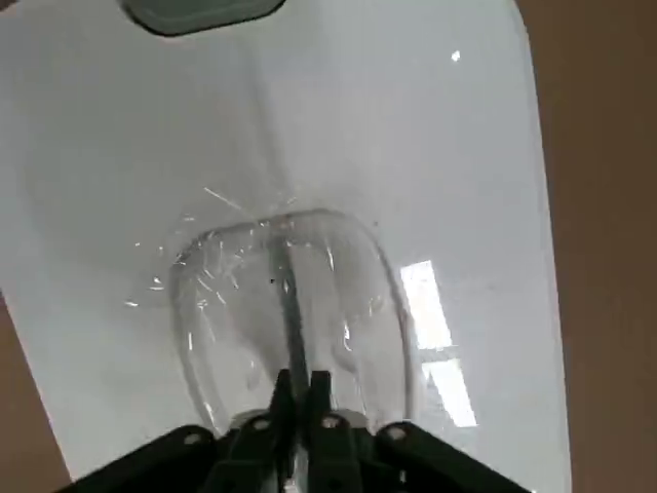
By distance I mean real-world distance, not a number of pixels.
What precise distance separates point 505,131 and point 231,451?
0.15 metres

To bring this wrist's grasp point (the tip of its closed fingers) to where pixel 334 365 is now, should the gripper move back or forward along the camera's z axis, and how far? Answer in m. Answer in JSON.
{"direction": "forward", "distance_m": 0.025}

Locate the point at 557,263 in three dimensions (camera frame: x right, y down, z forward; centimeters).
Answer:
(10.0, 0.7, 17.4)

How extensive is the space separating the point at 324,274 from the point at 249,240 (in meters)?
0.04

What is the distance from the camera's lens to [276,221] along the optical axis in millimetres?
167

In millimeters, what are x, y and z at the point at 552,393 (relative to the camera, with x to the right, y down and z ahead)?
(105, 69, 185)

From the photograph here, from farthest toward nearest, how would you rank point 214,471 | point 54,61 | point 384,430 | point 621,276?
point 621,276 > point 54,61 > point 384,430 > point 214,471

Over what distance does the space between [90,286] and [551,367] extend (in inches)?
8.29

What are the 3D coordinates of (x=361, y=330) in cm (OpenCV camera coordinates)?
(1.4, 3.7, 17.7)

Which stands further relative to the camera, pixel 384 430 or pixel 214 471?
pixel 384 430

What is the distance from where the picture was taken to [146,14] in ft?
0.49

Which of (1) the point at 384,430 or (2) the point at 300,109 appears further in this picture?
(2) the point at 300,109

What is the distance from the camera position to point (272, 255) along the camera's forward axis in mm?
170

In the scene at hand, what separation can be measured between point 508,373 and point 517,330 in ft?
0.07

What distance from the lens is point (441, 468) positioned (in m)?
0.09

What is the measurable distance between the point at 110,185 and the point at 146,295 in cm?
4.9

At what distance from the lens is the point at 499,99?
159 mm

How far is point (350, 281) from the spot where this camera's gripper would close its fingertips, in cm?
4.7

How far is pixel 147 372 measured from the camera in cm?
18.0

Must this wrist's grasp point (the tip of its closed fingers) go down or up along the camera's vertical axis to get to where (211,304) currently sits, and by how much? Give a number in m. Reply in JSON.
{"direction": "up", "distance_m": 0.030}

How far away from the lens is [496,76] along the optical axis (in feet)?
0.52

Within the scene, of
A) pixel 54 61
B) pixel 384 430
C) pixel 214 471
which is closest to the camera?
pixel 214 471

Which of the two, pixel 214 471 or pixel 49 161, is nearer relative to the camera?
pixel 214 471

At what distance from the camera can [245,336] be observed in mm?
177

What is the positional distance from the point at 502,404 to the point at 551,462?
4.2 centimetres

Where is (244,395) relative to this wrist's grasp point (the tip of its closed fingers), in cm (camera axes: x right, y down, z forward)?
(-3.1, 1.4, 2.7)

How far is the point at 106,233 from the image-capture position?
167 millimetres
